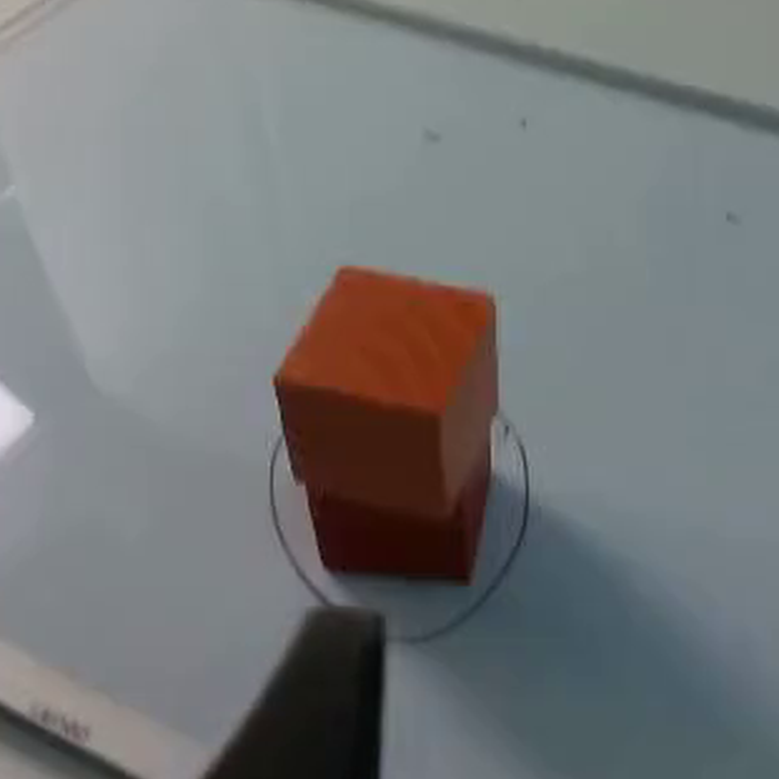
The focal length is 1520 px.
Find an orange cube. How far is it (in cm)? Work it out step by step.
Pixel: (386, 376)
Opposite edges: (363, 506), (408, 278)
Apparent span = √((408 − 363)² + (506 − 278)²) = 232 px
True span ≈ 6.8 cm
Depth = focal length × true span / apparent span = 1520 × 6.8 / 232 = 44.6 cm
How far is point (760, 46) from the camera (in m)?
0.720
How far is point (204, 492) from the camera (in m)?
0.520
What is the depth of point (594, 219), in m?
0.618
